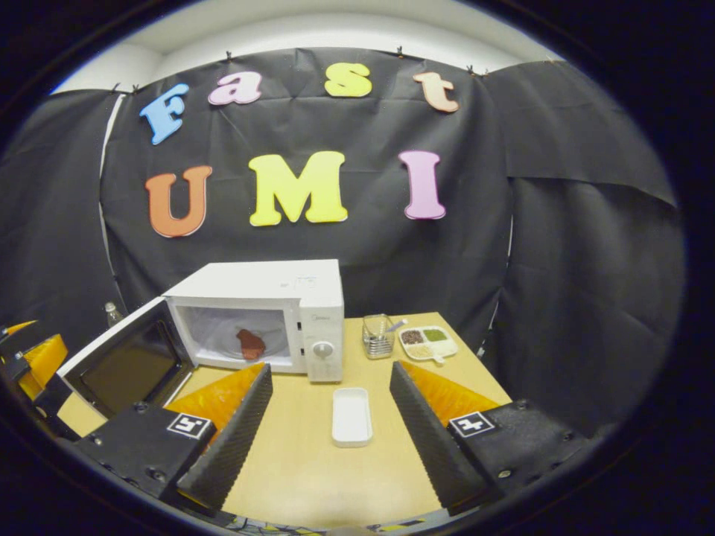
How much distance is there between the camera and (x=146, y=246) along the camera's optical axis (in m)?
0.714

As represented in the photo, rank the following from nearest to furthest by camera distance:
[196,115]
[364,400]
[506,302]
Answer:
[364,400] < [196,115] < [506,302]

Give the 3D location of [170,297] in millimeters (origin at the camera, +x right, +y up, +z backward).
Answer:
(-426, -75, -419)

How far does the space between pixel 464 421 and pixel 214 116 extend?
3.666 ft

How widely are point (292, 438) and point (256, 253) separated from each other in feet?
2.407

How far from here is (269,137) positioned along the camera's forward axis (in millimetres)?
741

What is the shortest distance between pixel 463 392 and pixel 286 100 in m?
1.067

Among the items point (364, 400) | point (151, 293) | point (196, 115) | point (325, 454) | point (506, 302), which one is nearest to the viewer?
point (325, 454)

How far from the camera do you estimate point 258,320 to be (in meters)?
0.701

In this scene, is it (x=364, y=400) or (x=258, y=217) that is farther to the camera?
(x=258, y=217)

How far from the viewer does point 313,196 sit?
0.838 metres

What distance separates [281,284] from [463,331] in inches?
37.17

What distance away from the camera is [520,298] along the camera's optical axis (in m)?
0.885

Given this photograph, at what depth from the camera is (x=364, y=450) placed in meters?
0.326

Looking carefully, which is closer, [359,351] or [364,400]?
[364,400]

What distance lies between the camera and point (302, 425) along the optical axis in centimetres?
38.0

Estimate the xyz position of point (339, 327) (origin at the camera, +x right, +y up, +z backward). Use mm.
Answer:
(-34, -133, -457)

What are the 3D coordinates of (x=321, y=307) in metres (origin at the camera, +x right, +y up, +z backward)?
(-0.066, -0.083, -0.436)

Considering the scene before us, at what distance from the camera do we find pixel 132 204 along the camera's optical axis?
0.643 metres

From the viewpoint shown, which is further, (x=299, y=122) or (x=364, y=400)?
(x=299, y=122)

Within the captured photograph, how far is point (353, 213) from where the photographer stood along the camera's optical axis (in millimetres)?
868

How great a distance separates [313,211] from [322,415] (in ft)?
2.445

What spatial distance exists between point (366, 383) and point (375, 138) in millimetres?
928
